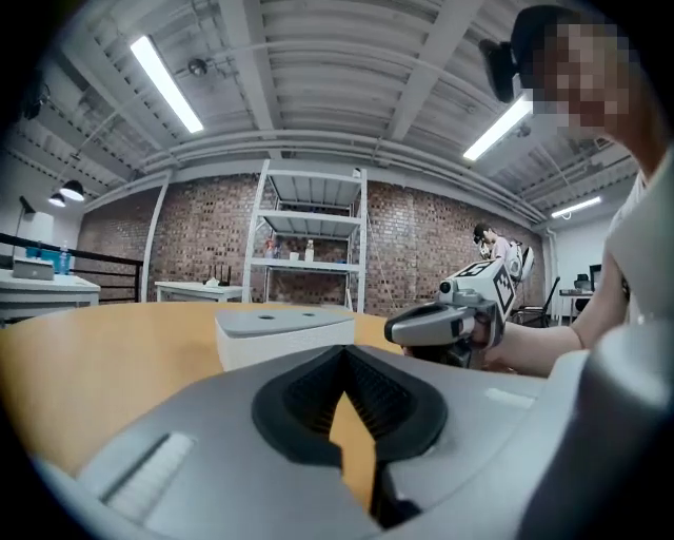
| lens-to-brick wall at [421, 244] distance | 2.12 m |
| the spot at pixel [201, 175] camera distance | 1.82 m |
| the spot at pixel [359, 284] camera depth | 1.29 m |
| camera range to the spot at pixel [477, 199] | 2.38 m |
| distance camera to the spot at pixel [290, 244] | 1.88 m |
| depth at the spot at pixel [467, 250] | 2.23 m |
